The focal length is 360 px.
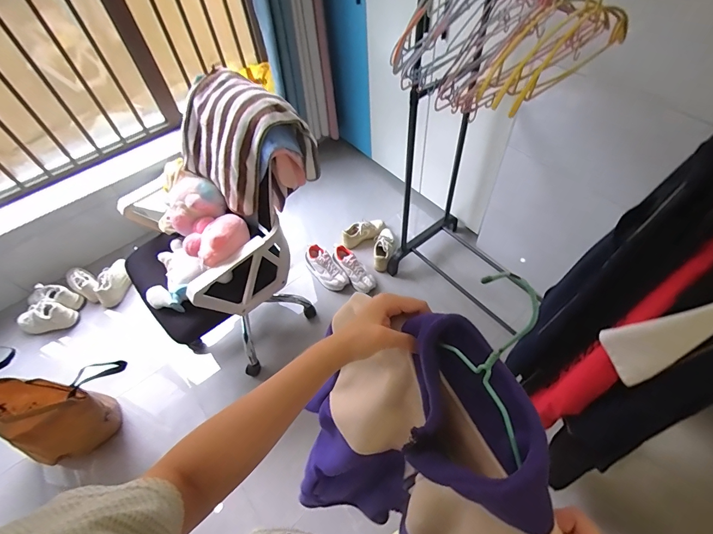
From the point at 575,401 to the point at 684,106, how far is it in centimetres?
84.2

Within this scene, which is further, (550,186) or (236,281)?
(550,186)

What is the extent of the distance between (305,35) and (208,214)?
112.2 cm

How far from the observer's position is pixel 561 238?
1.411 meters

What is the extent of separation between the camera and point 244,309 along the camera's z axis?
47.53 inches

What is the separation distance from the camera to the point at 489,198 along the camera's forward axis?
61.64 inches

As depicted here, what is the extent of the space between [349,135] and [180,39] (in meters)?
0.956

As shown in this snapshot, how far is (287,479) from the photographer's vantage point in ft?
3.761

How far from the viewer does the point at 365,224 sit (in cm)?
181.6

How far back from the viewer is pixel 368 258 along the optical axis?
1.818 m

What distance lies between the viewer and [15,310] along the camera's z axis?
72.35 inches

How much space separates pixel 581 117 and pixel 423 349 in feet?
3.809

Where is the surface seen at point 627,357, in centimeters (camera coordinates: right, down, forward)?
(43.8, 14.7, 58.1)

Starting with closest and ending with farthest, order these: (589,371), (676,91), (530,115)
1. (589,371)
2. (676,91)
3. (530,115)

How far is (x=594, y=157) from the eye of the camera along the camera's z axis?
1.182 meters

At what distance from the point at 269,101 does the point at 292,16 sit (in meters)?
0.969

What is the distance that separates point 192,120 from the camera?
106.2 cm

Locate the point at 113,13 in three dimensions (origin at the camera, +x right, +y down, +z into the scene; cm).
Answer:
(-103.5, -107.6, 152.6)

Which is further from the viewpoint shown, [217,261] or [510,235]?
[510,235]

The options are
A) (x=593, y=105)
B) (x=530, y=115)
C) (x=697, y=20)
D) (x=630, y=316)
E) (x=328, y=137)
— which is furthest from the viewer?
(x=328, y=137)

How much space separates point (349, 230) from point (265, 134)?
2.942 feet

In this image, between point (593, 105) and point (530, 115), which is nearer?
point (593, 105)

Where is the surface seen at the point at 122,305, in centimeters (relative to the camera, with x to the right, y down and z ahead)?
(-117.2, 19.2, 179.6)
